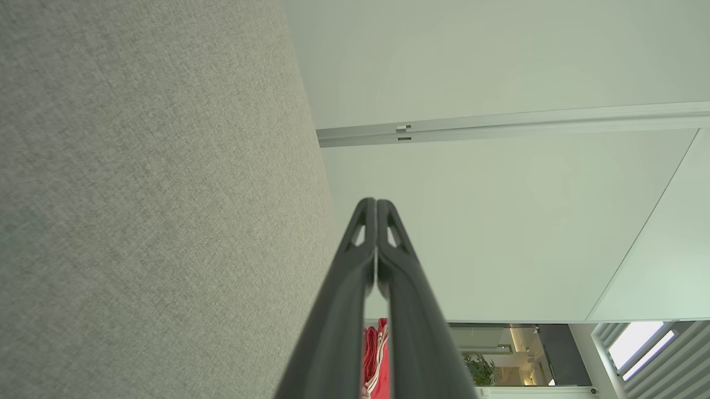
Answer this for the image: the spot at pixel <269, 329> closer to the camera than the spot at pixel <662, 218>? (Y/N) Answer: Y
the depth at the spot at pixel <129, 148>? Measure in cm. Answer: around 13.8 cm
From this vantage point, how far off is the spot at pixel <458, 97>? Measure in cm. Answer: around 67.2 cm
Which has the lower depth value, the spot at pixel <452, 305> or the spot at pixel <545, 273>? Answer: the spot at pixel <545, 273>
